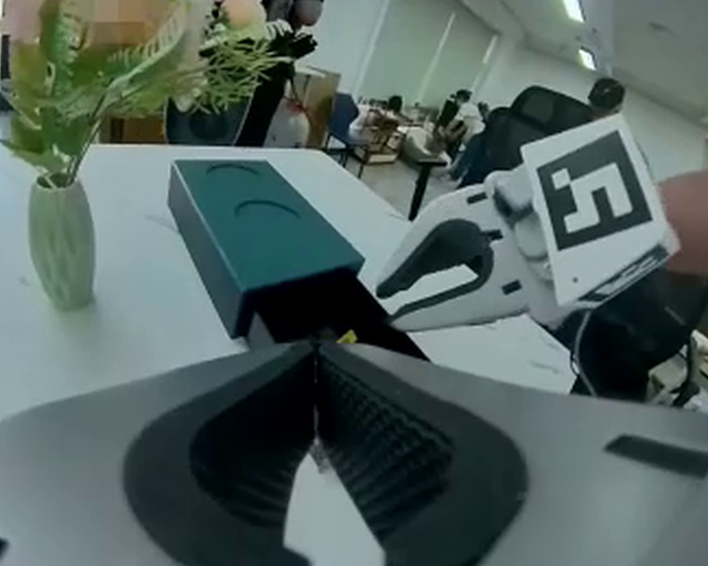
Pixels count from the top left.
In terms of distance to the camera, between pixel (22, 320) and pixel (573, 278) the larger belongs to pixel (22, 320).
Taking depth into account, pixel (451, 342) and pixel (324, 112) are 3340 mm apart.
Of the pair pixel (296, 127) and pixel (274, 213), the one farther out is pixel (296, 127).
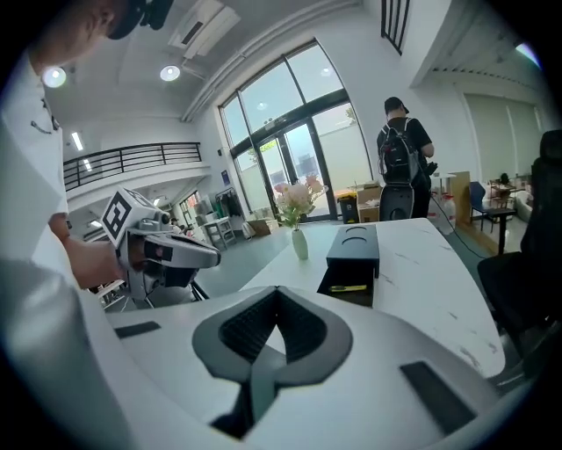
Taking depth into account, pixel (241, 208) and pixel (220, 143) are 2175 mm apart.
Of the pair pixel (394, 228) and pixel (176, 150), the one farther out is pixel (176, 150).
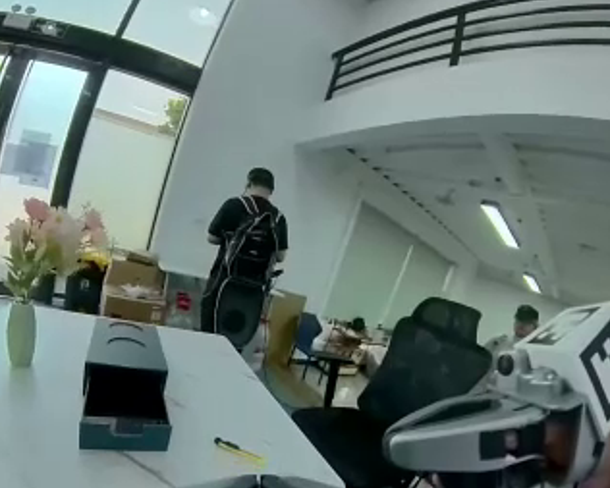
Taking depth into account, pixel (363, 261) and pixel (342, 99) are 2350 mm apart.
Of the pair pixel (446, 107) and pixel (464, 330), the one farther out is pixel (446, 107).
